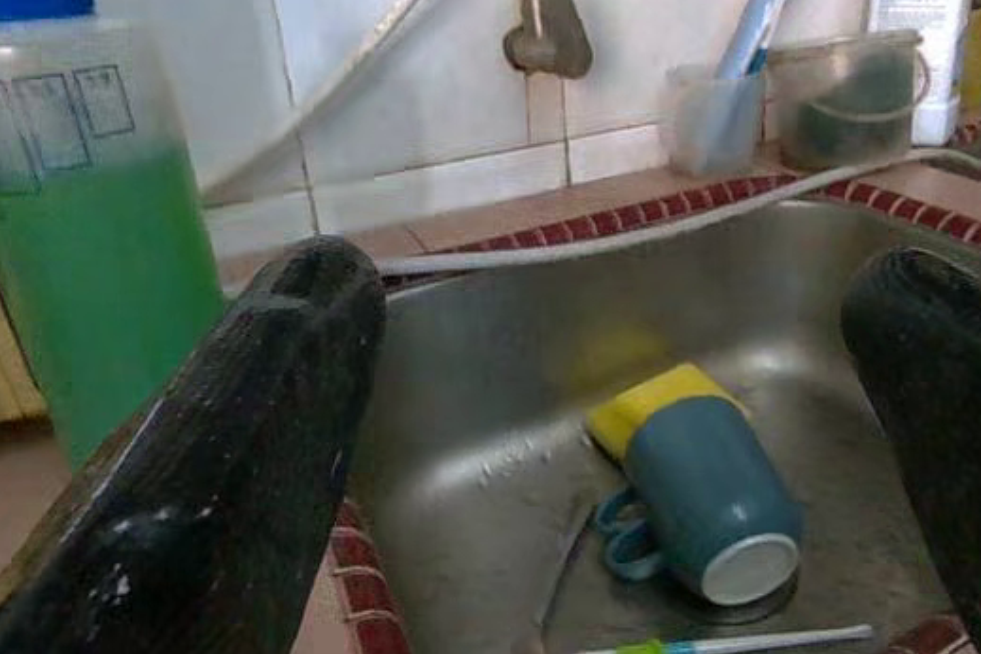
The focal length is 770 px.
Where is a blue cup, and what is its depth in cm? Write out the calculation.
Pixel: (709, 515)
Opposite edges: (684, 585), (732, 403)
Span in pixels = √((732 − 684)² + (585 − 403)²) = 188 px
Actual span ≈ 10.8 cm
Depth = focal length × actual span ÷ span in pixels = 770 × 10.8 ÷ 188 = 44.2 cm
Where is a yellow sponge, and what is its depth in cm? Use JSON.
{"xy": [613, 424], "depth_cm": 52.5}
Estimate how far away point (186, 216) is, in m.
0.239
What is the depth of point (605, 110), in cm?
59.0
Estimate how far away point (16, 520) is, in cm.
27.5
